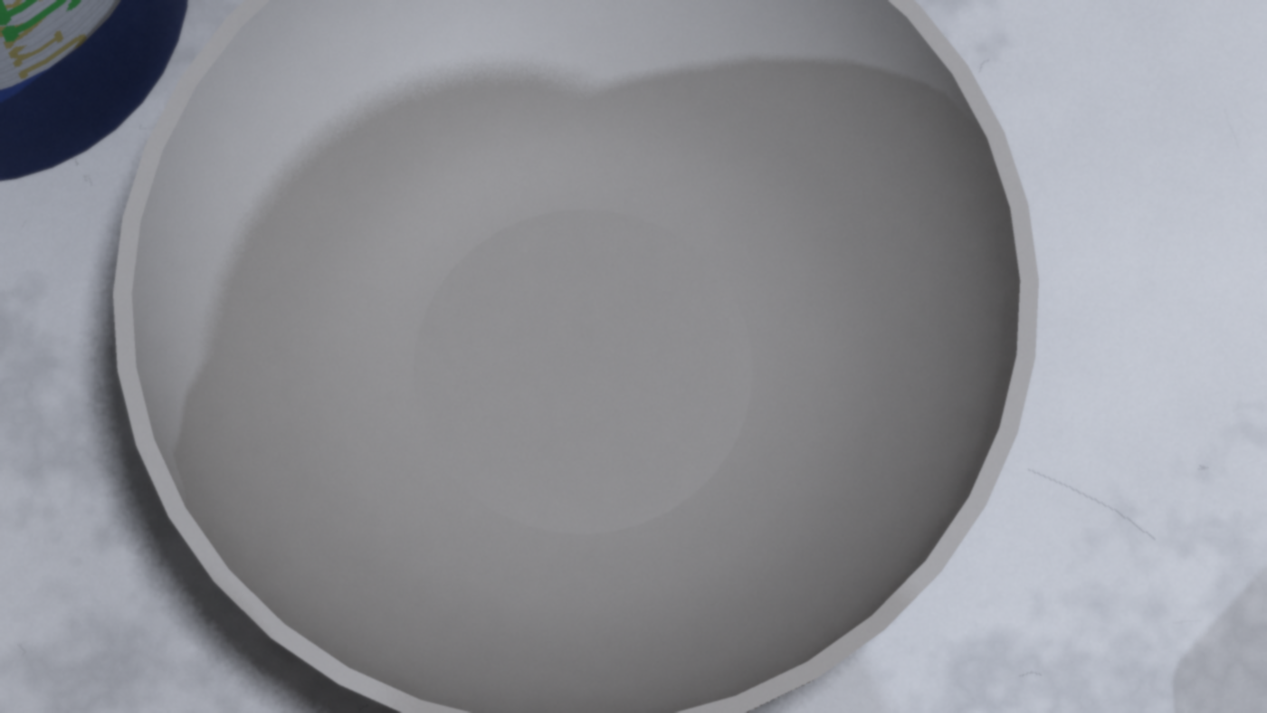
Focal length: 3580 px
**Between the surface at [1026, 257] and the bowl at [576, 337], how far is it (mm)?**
86

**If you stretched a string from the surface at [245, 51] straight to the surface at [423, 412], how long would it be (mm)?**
70

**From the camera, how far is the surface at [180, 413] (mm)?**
585

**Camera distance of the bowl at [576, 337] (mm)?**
619

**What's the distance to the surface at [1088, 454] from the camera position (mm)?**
616

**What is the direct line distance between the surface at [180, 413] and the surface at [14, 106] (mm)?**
63

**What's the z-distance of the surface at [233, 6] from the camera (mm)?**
642

